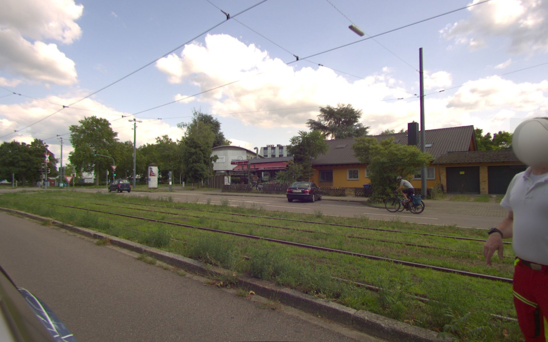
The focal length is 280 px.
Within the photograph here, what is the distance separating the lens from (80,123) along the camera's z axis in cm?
7497

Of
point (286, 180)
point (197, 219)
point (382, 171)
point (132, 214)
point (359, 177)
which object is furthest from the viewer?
point (359, 177)

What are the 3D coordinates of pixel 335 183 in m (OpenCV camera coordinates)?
(7.96, 1.56, 34.48)

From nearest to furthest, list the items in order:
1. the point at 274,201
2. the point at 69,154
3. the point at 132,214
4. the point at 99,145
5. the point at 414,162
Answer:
1. the point at 132,214
2. the point at 414,162
3. the point at 274,201
4. the point at 69,154
5. the point at 99,145

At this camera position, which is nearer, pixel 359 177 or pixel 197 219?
pixel 197 219

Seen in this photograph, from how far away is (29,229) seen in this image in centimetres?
851

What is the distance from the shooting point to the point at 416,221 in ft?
35.1

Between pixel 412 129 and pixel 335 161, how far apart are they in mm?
9085

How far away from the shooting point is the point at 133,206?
17.3 meters

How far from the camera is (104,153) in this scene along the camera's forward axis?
71772mm

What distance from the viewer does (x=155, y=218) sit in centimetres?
1119

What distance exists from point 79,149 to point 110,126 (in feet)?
36.8

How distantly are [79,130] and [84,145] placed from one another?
5.45m

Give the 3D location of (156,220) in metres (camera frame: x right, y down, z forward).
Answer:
(-4.23, 1.84, 10.59)

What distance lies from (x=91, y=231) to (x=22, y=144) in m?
91.4

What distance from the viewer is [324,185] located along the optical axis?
35369 mm

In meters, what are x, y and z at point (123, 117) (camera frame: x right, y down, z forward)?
(-9.21, -3.22, 17.89)

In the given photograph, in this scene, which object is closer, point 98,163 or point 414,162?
point 414,162

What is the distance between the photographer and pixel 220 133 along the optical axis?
74645mm

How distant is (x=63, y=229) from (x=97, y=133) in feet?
252

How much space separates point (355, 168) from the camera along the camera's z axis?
108 feet

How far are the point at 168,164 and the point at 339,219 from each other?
65123mm

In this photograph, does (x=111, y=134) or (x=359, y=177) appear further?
(x=111, y=134)
